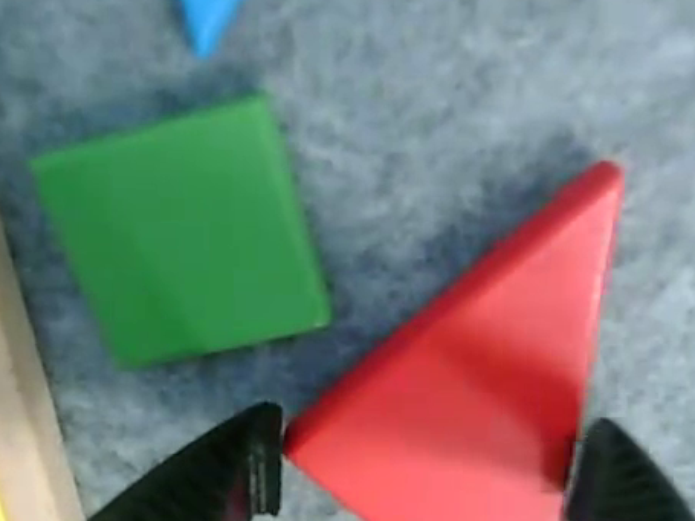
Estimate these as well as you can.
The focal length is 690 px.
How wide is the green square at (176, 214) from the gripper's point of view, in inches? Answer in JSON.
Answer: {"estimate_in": 1.4}
